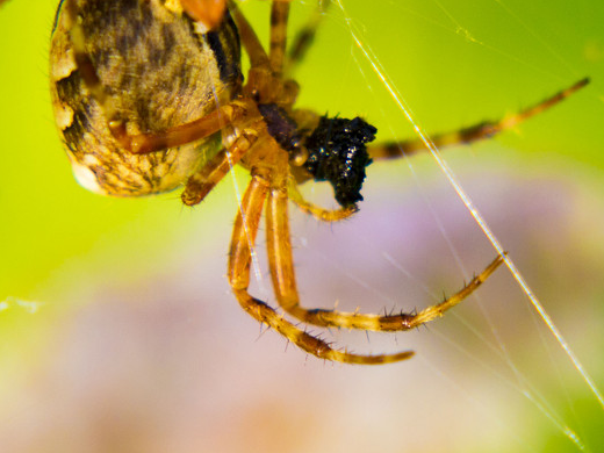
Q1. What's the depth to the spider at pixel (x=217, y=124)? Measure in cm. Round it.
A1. 4

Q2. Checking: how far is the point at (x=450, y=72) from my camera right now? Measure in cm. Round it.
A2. 6

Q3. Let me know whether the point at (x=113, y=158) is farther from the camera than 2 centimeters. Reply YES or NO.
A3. YES

